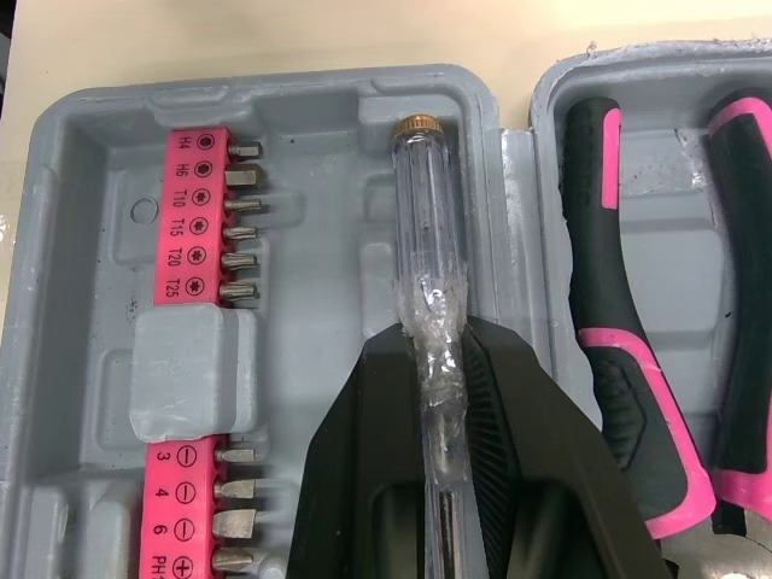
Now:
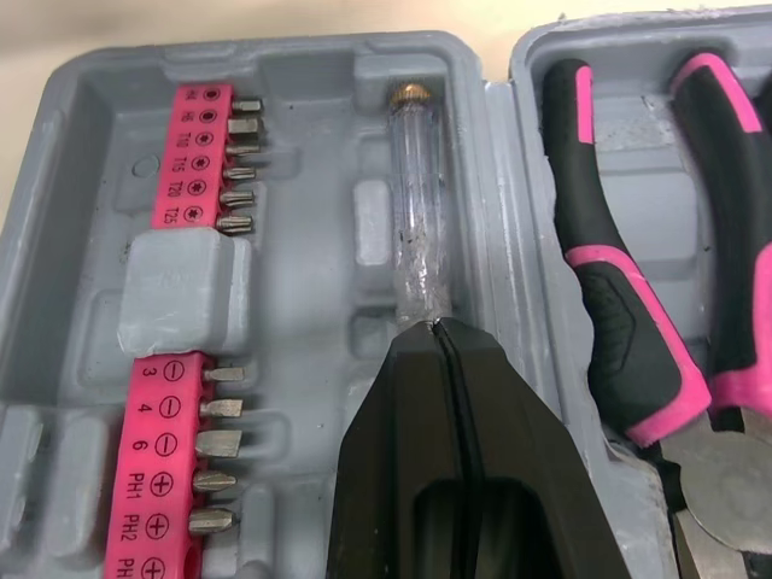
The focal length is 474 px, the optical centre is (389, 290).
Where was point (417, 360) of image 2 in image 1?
on the gripper
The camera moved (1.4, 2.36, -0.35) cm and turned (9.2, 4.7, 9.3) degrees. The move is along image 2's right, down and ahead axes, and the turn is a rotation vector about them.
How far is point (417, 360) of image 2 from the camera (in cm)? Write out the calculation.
In image 1: it moves with the camera, so can't triangulate
Depth by eye ≈ 7.5 cm
